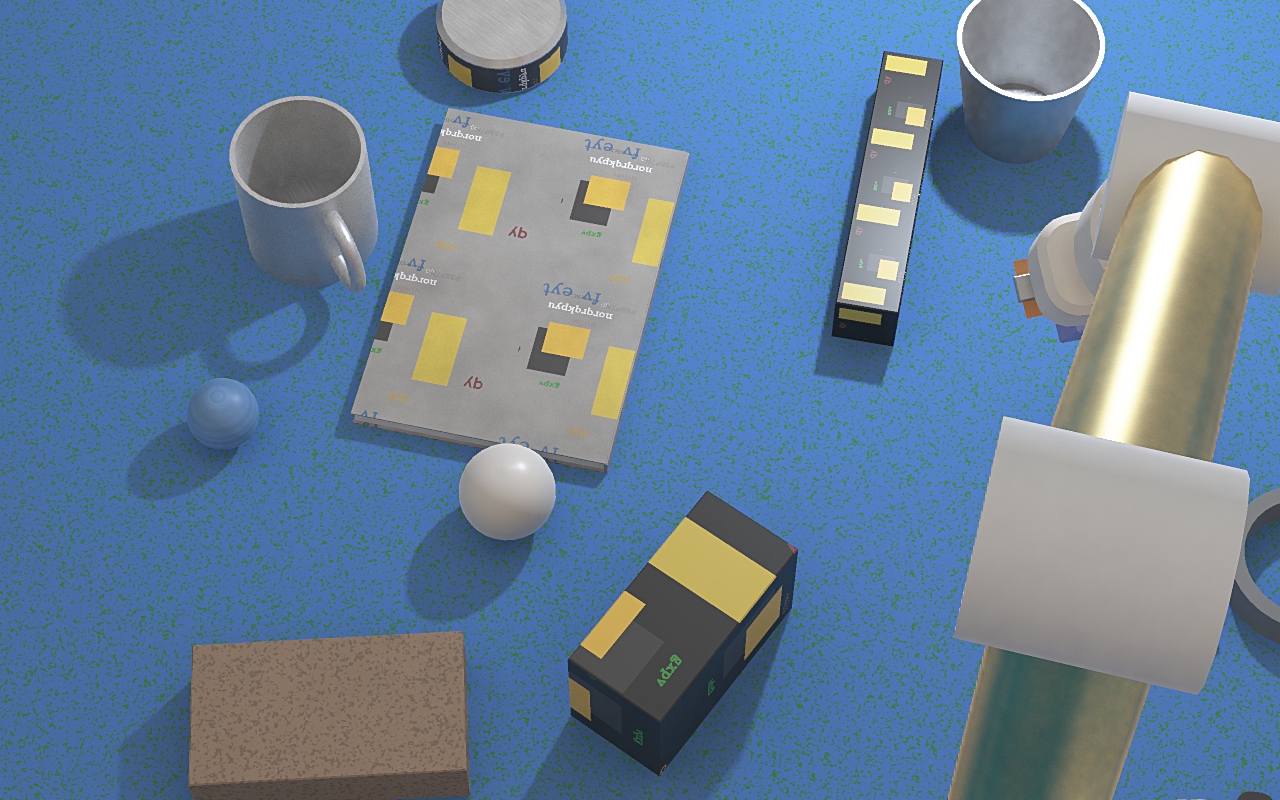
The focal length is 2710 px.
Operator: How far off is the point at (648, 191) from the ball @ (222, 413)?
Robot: 0.31 meters
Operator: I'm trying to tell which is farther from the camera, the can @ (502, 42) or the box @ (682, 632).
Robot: The can
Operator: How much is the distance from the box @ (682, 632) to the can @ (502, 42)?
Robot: 0.45 meters
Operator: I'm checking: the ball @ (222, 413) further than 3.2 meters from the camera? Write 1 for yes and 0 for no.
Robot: 0
